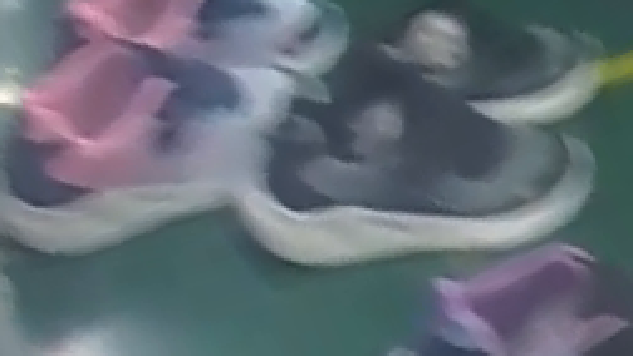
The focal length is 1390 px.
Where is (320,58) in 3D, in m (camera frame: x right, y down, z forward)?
(0.003, -0.086, 1.010)

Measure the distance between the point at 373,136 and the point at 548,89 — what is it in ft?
0.670

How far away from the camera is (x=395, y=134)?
83.2cm

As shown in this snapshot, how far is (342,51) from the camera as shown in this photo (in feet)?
3.349

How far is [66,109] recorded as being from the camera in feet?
2.672

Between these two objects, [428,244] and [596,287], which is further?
[428,244]

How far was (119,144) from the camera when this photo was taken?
0.816 m

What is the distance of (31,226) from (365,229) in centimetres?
19.6

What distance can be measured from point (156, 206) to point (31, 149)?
90 mm

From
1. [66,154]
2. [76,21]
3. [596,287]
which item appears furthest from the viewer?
[76,21]

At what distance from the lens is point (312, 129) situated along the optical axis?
0.832 meters

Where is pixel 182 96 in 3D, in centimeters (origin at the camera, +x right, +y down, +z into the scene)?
(-8.0, -4.9, 83.6)

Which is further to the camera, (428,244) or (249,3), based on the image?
(249,3)

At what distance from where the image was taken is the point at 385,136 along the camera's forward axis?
82.5 centimetres

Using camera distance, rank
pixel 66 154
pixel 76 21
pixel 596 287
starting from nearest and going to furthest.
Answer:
pixel 596 287
pixel 66 154
pixel 76 21

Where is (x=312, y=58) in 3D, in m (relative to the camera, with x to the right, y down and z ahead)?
(-0.003, -0.086, 1.002)

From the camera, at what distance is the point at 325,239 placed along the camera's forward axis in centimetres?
84.4

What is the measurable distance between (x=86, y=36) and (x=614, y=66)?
39.5 cm

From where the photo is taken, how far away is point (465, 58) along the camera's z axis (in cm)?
92.6

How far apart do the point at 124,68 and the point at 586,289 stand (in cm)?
30.5

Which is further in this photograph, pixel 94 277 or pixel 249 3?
pixel 249 3

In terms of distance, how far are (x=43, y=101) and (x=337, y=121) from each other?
0.566ft

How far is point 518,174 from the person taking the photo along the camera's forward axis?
86.0 cm
